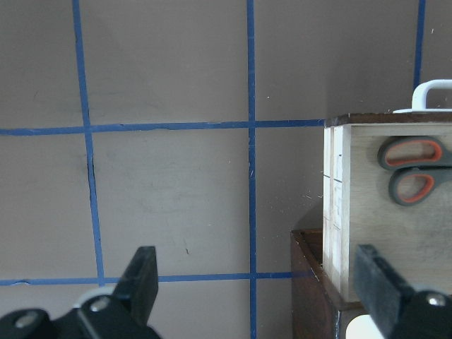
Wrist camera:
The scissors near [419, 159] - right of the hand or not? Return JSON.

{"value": true}

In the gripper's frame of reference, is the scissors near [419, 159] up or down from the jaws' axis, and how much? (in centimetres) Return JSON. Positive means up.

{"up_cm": 0.4}

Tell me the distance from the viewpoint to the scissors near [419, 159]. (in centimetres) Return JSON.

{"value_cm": 37.2}

